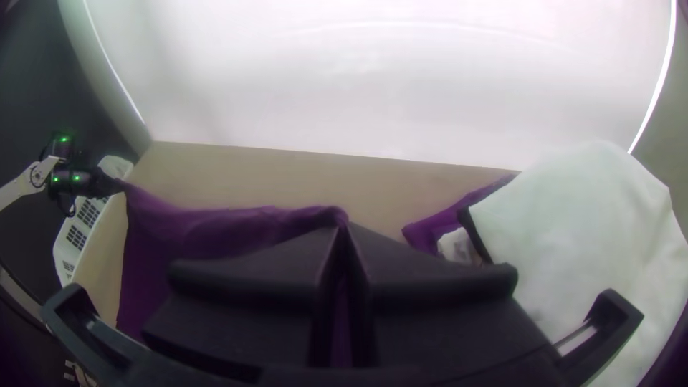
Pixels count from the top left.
- Give an estimate of the distance between the point at (405, 230) and the point at (186, 85). Use mm. No need to be exact. Leave out the unit.
= 739
- Find the depth of the point at (297, 165). Use mm. No need to be exact. Leave out the unit.
= 486
- what is distance of the point at (214, 185) to the camera
Use mm. No need to be exact. Leave out the unit.
= 485
- What's the z-distance of the point at (200, 55) from the camera, in mm? No need to be exact. Leave out the unit.
= 530
